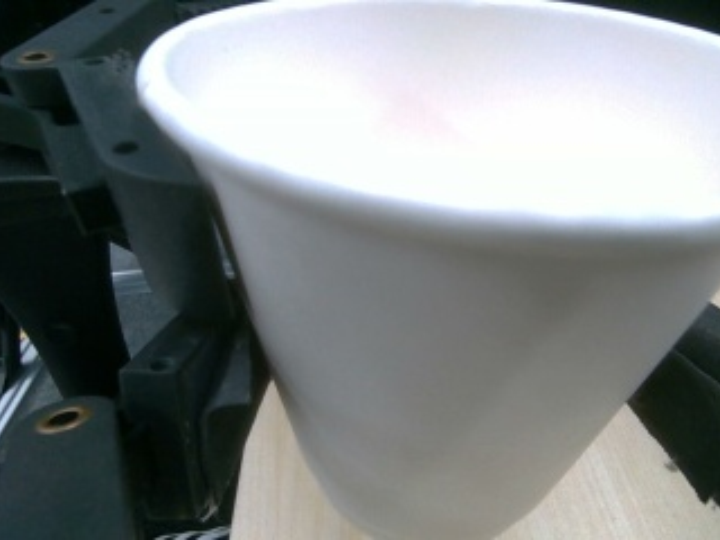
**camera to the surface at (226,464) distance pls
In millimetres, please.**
72 millimetres

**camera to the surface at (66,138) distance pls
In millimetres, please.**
74 millimetres

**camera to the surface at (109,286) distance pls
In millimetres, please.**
365 millimetres

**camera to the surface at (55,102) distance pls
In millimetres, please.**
78 millimetres

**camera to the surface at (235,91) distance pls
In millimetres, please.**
70 millimetres

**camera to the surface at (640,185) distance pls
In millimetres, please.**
75 millimetres

